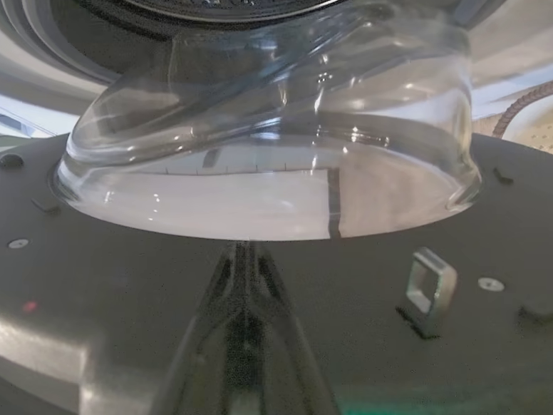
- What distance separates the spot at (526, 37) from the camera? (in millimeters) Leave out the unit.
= 265
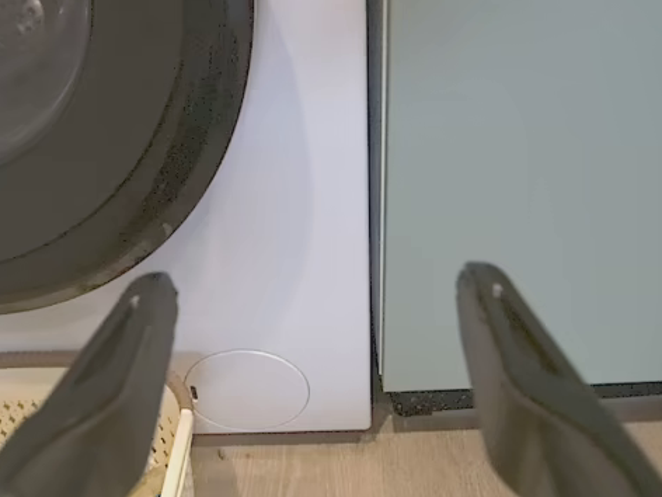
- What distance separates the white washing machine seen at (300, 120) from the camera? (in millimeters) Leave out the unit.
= 453
